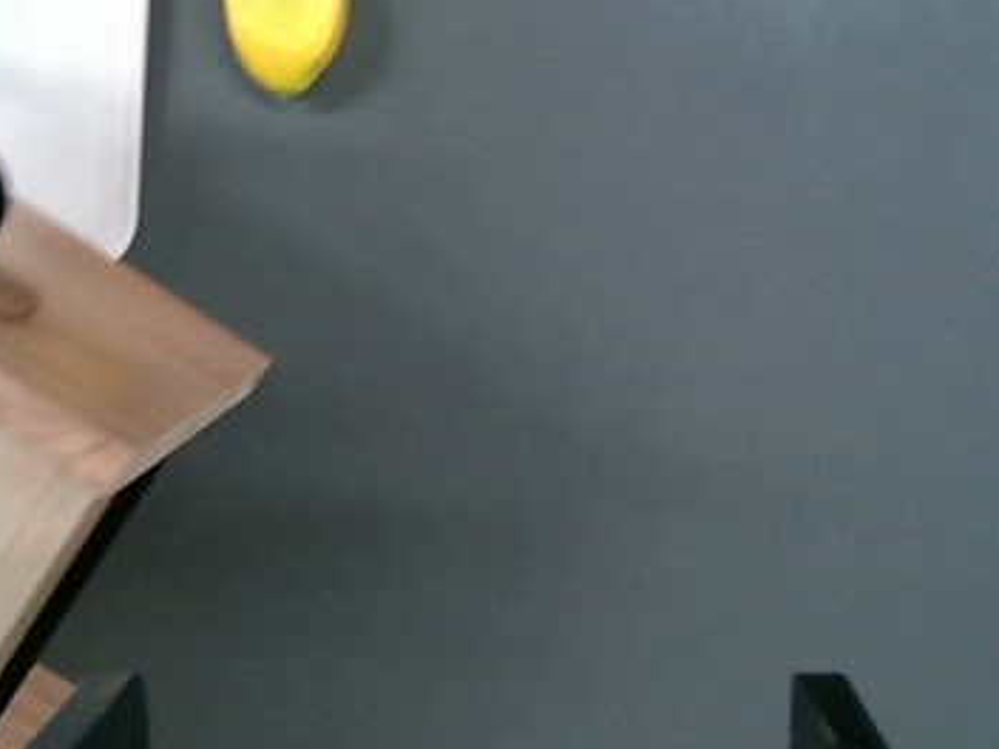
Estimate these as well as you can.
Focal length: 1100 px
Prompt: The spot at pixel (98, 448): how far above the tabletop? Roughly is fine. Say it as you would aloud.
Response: Thirty centimetres

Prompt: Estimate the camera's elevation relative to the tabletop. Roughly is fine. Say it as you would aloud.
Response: Fifty-six centimetres

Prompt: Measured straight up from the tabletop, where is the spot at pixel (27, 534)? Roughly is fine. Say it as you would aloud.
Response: Twenty-seven centimetres

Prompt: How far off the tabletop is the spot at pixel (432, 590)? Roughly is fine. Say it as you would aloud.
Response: Zero centimetres

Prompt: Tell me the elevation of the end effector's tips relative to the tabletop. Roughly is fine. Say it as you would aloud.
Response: Forty-two centimetres

